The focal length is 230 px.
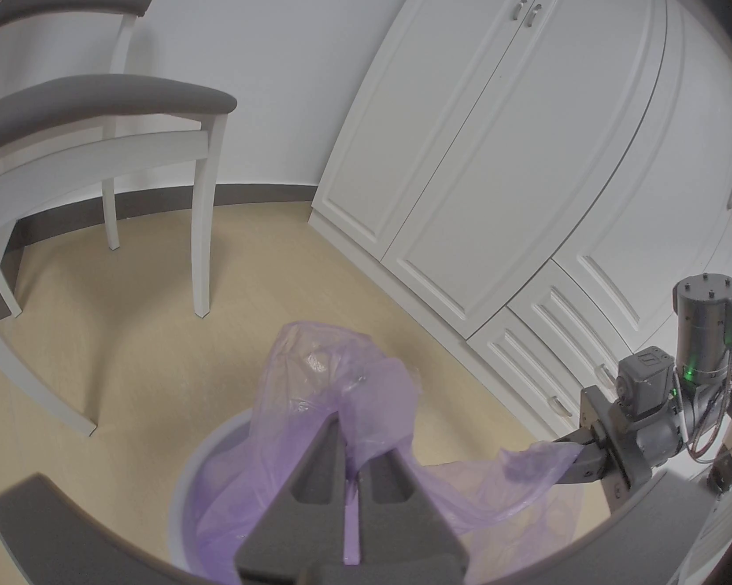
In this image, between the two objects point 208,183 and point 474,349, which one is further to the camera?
point 474,349

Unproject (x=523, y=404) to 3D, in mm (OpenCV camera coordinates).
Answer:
(557, 386, 663)

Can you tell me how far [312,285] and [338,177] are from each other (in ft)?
1.421

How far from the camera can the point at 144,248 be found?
467mm

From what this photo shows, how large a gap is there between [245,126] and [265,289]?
61.4 cm

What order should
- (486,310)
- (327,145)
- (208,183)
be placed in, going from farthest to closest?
(327,145), (486,310), (208,183)

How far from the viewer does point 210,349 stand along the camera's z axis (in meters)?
0.402

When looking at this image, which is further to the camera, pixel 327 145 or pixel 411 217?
pixel 327 145

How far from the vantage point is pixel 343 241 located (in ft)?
2.955

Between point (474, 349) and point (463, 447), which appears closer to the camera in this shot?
point (463, 447)

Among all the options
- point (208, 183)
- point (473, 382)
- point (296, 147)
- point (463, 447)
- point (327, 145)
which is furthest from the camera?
point (327, 145)

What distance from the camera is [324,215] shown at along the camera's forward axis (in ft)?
2.948

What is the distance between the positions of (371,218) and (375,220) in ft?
0.047

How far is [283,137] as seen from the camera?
79.3cm

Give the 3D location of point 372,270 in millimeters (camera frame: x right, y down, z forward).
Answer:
(26, -83, 864)

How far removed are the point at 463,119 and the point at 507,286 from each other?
48.9 cm

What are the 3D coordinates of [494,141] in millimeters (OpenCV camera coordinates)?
(353, -405, 505)

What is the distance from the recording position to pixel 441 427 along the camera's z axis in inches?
21.05

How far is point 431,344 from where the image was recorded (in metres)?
0.769

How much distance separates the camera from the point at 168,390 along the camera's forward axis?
0.302 m

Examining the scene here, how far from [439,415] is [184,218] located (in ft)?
3.370

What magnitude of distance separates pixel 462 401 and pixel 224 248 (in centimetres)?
87.9

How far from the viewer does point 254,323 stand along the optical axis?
19.82 inches
